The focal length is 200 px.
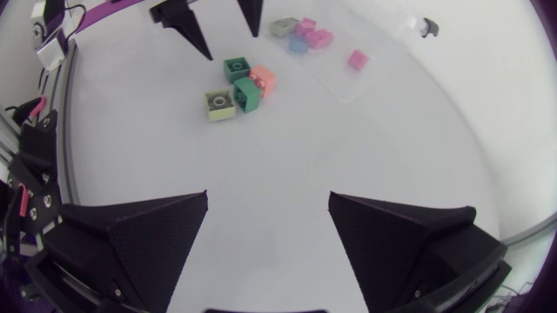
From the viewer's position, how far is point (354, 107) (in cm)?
29.3

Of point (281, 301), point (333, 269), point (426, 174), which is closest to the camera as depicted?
point (281, 301)

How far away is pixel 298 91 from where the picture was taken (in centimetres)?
28.4

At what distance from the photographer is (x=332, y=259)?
18.0cm

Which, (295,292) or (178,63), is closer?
(295,292)

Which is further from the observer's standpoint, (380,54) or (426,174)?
(426,174)

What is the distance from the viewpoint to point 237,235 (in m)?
0.178

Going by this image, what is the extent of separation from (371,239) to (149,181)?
0.684 feet

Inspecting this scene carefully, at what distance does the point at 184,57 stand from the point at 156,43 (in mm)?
88

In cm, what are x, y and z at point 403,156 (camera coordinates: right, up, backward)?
(21.3, -1.7, -26.6)

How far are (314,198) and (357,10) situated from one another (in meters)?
0.221

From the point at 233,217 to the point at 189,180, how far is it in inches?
2.39

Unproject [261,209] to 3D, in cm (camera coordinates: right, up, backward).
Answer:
(-0.9, -6.5, -19.4)

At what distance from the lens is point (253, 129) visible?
0.238 metres

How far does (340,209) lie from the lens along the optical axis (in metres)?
0.090

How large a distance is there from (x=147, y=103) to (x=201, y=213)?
0.690ft

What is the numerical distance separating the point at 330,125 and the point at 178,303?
282 mm

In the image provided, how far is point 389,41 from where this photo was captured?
16.5 centimetres

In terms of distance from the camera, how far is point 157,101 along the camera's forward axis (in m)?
0.233

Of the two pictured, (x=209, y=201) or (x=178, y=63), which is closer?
(x=209, y=201)

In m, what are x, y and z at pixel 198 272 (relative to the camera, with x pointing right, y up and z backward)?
(-0.068, -0.120, -0.152)

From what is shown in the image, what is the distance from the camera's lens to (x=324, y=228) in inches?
7.70

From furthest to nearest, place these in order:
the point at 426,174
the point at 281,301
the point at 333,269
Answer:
1. the point at 426,174
2. the point at 333,269
3. the point at 281,301
